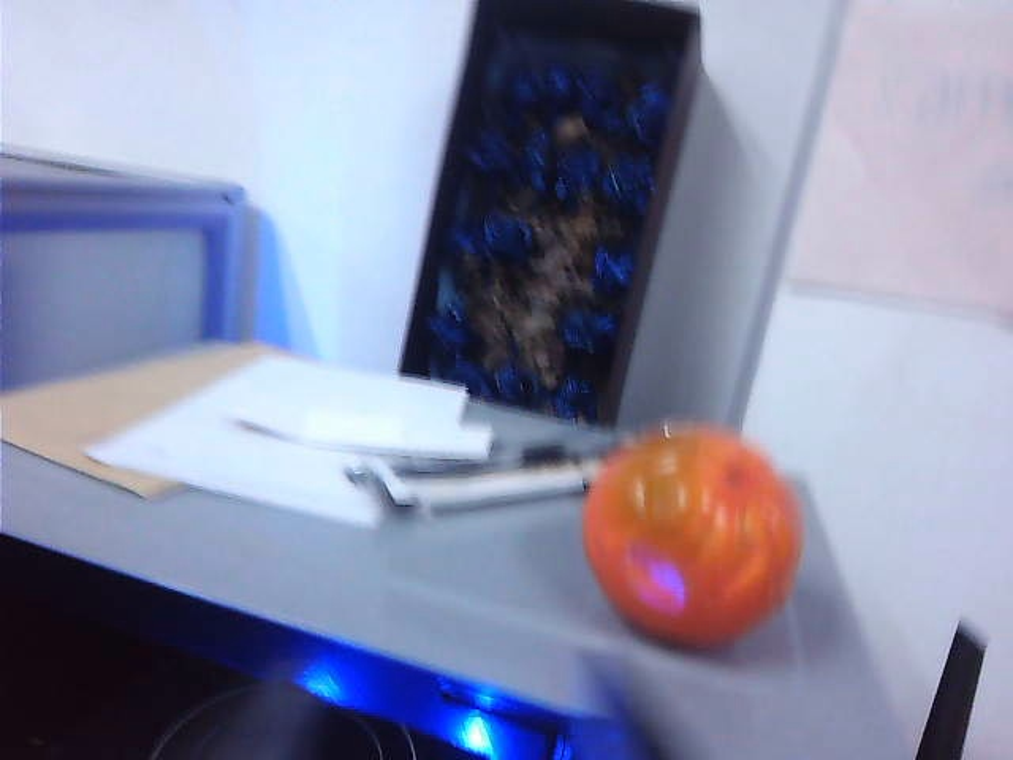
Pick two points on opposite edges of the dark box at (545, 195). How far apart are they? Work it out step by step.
True size ~ 21.5 cm
Endpoints: (442, 173), (660, 220)
Size in the image = sqrt((660 - 442)**2 + (220 - 173)**2) = 223 px
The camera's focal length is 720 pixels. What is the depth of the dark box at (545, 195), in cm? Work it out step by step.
Depth = focal length * true size / size in the image = 720 * 21.5 / 223 = 69.4 cm
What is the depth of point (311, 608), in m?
0.25
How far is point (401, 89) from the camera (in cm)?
81.2
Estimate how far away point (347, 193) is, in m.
0.86
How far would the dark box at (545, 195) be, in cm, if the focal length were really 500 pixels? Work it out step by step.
Depth = focal length * true size / size in the image = 500 * 21.5 / 223 = 48.2 cm
